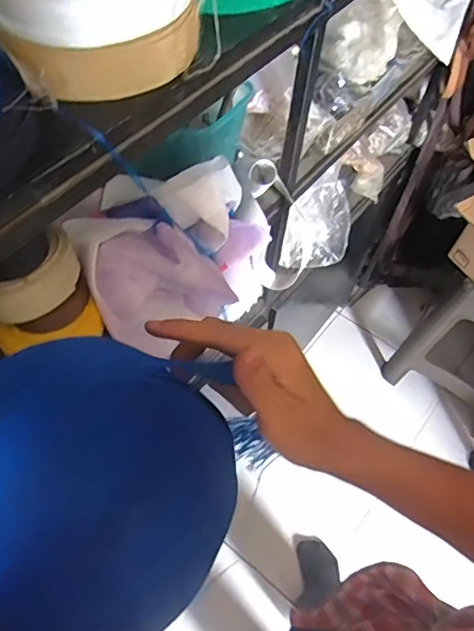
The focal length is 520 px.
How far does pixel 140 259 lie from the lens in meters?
0.51

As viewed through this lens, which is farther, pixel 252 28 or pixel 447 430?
pixel 447 430

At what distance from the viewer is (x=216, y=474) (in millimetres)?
281

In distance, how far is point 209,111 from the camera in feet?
2.17

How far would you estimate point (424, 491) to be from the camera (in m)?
0.35

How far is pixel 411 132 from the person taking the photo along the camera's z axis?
45.71 inches

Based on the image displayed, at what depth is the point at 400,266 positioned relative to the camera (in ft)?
6.09

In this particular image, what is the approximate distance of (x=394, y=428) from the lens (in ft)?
5.27

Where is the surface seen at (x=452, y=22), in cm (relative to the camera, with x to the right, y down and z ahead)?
(31.0, -42.3, 77.1)

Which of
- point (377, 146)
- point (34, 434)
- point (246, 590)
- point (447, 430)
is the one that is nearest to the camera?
point (34, 434)

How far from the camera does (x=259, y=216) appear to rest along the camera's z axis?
0.69 metres

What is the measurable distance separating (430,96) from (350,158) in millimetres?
248

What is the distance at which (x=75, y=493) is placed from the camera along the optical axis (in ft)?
0.78

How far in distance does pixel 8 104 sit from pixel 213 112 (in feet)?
1.16

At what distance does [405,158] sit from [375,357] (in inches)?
25.70

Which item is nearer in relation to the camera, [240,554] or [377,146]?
[377,146]

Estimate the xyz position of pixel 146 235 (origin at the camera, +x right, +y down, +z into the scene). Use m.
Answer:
(-0.100, -0.088, 0.567)

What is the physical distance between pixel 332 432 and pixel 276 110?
1.588ft

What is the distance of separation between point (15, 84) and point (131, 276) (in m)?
0.20

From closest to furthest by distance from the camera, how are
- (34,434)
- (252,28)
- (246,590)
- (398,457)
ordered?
(34,434), (398,457), (252,28), (246,590)

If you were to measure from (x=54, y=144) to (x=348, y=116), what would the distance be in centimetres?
51.0

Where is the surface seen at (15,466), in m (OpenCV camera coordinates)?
(-0.096, 0.065, 0.219)

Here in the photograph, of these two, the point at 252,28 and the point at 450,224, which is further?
the point at 450,224
